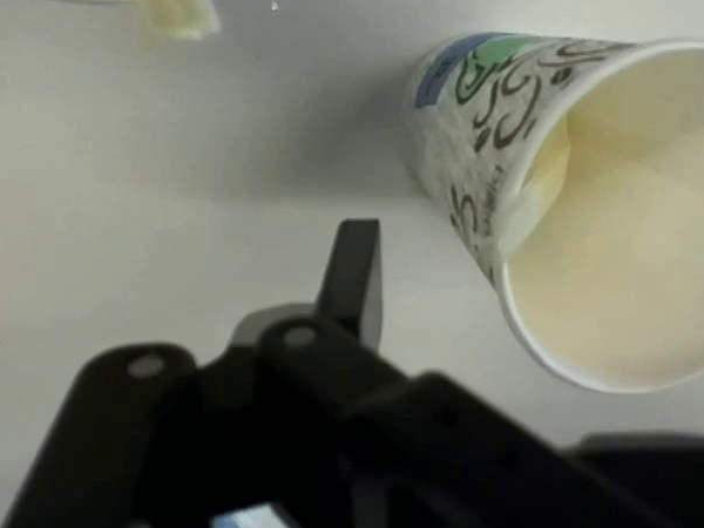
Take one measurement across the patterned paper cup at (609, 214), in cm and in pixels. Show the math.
Real span ≈ 8.0 cm
Edge pixels: (602, 390), (616, 42)
Span in the image = sqrt((616 - 602)^2 + (390 - 42)^2) = 348 px
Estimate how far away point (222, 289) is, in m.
0.285
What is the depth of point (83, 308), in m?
0.270
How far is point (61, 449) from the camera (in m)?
0.093
